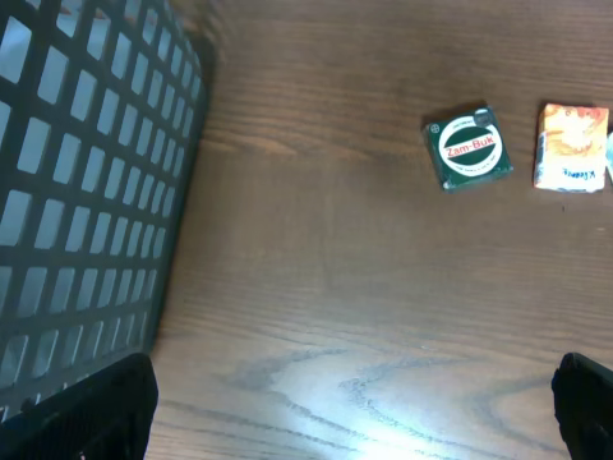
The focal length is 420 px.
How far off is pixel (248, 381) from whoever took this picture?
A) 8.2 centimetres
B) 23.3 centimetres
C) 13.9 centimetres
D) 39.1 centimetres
D
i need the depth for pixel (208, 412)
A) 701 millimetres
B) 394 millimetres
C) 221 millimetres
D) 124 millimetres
B
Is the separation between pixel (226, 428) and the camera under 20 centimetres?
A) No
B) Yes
A
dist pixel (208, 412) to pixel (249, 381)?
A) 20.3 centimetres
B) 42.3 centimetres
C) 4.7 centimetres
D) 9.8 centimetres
C
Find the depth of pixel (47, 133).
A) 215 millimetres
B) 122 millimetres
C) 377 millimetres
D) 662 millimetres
A
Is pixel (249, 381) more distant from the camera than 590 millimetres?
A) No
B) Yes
A
